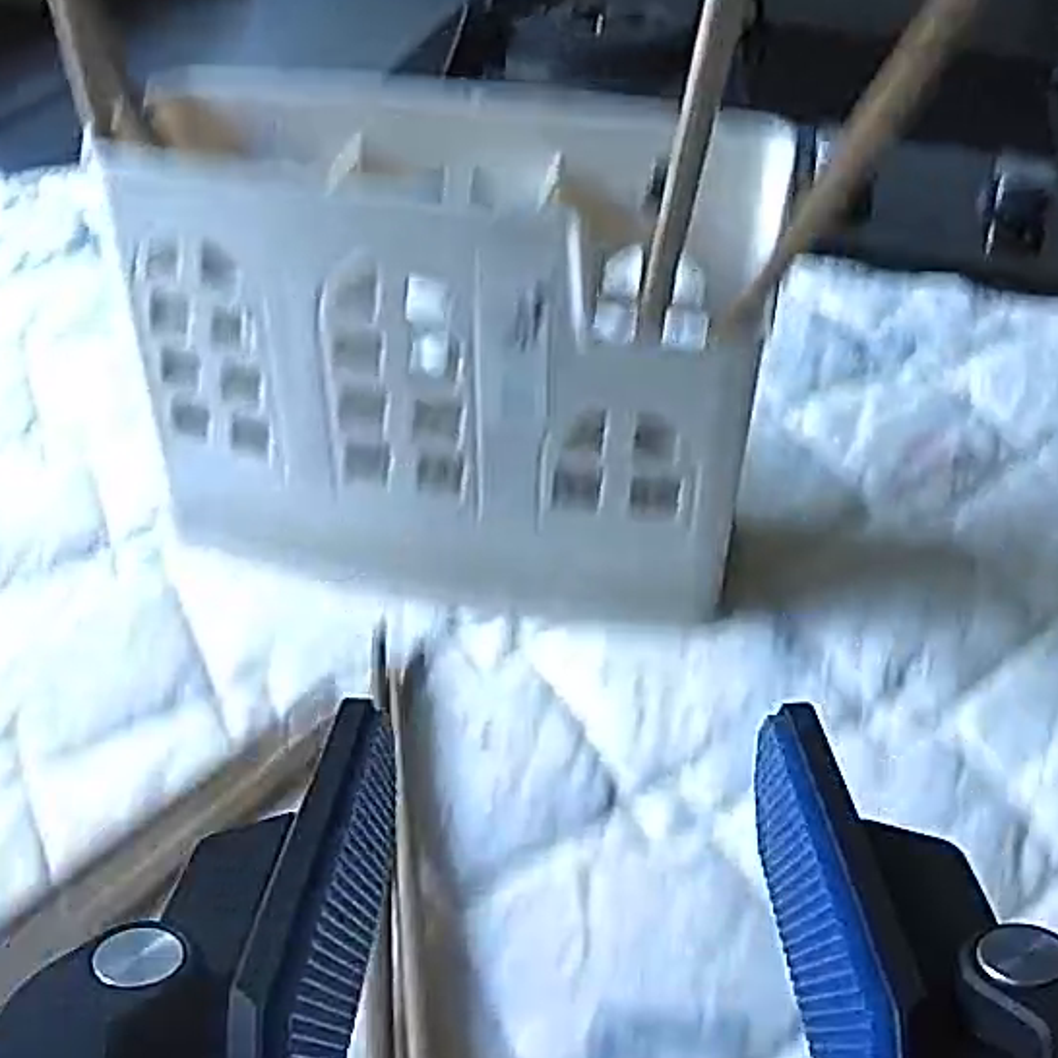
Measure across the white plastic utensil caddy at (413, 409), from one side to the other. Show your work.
True size ~ 15.5 cm
Edge pixels: (394, 588), (449, 83)
Size in the image = sqrt((449 - 394)**2 + (588 - 83)**2) = 508 px
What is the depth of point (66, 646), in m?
0.351
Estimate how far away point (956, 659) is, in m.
0.359
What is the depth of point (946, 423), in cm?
45.8
